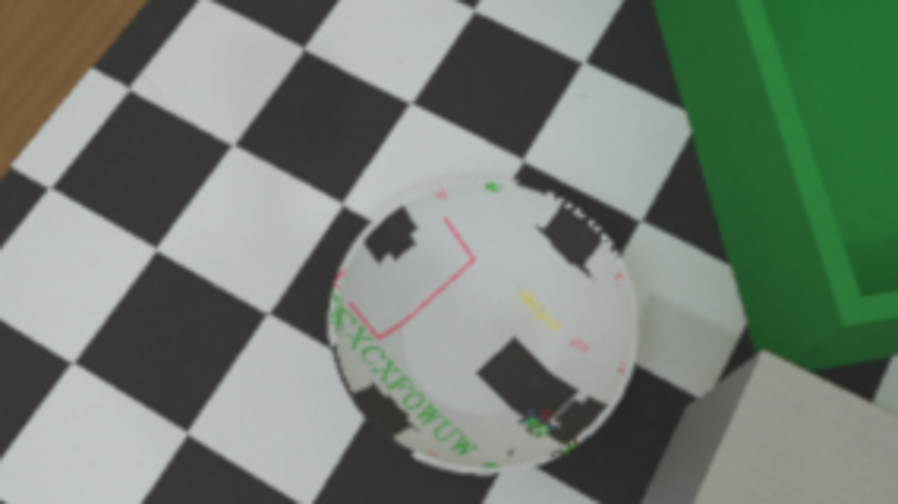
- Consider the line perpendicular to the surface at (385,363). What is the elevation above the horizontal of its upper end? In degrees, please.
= 48
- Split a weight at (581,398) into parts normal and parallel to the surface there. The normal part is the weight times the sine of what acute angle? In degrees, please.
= 43
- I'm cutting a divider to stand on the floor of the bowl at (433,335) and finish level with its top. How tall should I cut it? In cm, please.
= 2.2
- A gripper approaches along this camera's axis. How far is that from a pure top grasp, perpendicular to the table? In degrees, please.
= 22
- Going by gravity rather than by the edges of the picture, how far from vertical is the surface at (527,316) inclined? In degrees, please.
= 90
